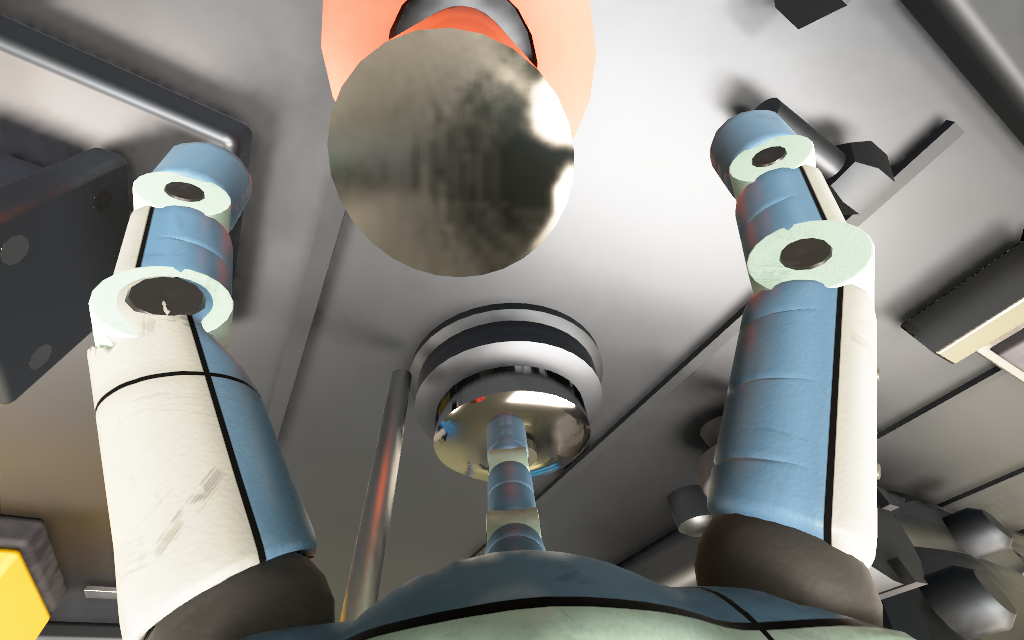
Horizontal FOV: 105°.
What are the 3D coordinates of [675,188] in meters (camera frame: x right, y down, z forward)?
(0.136, -0.109, 0.328)

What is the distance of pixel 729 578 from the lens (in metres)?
0.046

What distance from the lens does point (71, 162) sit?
0.223m

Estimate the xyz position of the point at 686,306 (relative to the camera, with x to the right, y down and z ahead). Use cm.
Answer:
(18.2, -1.4, 41.1)

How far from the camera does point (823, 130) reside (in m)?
0.307

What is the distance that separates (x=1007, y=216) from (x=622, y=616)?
1.926ft

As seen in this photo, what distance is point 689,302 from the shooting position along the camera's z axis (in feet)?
1.339

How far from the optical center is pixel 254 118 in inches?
10.66

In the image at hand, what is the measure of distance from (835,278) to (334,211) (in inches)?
12.44

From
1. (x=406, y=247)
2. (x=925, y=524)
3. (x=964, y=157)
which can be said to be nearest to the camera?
(x=406, y=247)

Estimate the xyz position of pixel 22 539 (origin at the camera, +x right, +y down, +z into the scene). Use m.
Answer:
(-0.669, 0.300, 0.540)

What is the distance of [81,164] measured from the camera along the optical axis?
225 mm

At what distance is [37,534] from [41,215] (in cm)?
66.1

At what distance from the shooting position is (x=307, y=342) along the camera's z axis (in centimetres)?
40.0

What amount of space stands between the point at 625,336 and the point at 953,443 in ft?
2.177

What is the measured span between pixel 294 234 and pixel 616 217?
27.0 centimetres

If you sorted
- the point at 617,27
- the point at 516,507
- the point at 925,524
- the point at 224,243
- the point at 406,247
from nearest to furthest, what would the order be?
the point at 224,243 → the point at 406,247 → the point at 516,507 → the point at 617,27 → the point at 925,524

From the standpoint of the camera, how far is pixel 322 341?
40.1 centimetres

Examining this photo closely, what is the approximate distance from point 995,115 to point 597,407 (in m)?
0.403

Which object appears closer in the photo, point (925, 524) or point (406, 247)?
point (406, 247)

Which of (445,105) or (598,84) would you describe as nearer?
(445,105)

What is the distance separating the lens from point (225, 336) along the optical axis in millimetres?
69

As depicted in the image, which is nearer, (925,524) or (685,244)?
(685,244)
